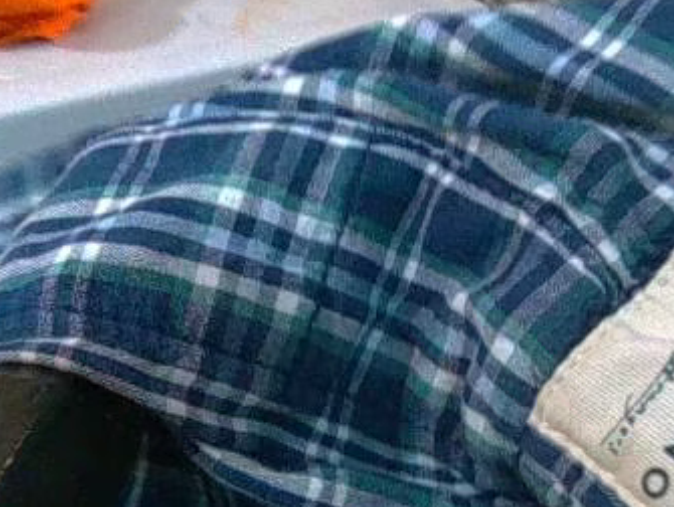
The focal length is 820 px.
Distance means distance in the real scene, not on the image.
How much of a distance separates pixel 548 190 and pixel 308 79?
0.112ft

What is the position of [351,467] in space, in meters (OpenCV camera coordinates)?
(0.002, 0.024, 0.091)

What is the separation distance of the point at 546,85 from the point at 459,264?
0.023m

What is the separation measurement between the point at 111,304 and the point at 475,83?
50mm

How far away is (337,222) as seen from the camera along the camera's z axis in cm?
9.4

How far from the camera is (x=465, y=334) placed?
0.087 m

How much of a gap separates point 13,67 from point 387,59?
0.363 meters

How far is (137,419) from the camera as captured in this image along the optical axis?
89 mm

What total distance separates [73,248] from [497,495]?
0.052m

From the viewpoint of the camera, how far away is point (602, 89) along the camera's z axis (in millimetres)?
91

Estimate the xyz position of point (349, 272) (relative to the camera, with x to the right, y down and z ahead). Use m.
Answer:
(0.001, 0.002, 0.092)

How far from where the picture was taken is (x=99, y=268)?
0.084m

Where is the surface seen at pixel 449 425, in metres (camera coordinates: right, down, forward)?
(0.012, 0.019, 0.089)

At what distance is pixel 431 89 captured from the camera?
0.100m

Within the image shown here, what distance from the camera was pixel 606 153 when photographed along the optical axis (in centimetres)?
8.6

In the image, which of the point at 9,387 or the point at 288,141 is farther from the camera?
the point at 288,141

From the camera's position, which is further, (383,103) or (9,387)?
(383,103)

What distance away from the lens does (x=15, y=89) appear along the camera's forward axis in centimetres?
39.7

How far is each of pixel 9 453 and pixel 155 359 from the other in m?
0.021

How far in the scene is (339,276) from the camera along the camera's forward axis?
0.301 feet

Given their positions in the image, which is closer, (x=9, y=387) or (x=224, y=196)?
(x=9, y=387)
